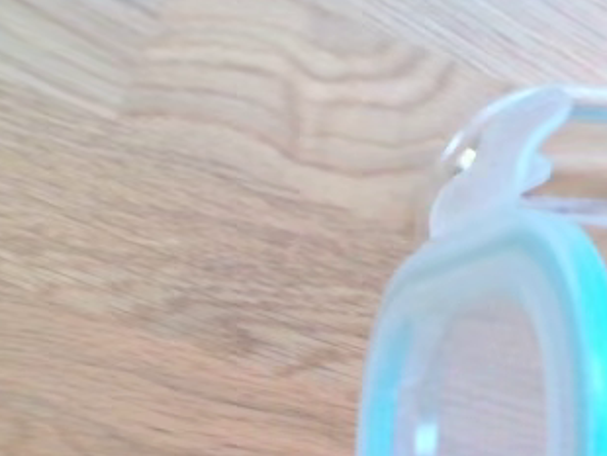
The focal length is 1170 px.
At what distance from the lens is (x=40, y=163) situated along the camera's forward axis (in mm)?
319

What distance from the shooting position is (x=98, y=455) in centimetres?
32.0

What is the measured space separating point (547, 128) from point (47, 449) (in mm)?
163

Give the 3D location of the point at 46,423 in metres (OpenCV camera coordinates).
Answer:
(-0.068, 0.052, 0.318)

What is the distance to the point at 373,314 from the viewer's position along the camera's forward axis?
1.081 feet

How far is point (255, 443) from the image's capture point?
12.78 inches

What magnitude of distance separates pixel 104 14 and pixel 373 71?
7.5cm

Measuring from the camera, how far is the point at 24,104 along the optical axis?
0.319 metres

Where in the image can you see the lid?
[490, 445]

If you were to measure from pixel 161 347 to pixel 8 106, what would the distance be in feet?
0.249

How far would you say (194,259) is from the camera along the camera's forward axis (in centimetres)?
32.3

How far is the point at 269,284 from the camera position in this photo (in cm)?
32.6

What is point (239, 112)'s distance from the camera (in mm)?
325

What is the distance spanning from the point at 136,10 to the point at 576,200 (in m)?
0.135

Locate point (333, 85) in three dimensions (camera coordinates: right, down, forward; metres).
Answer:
(0.008, -0.040, 0.328)
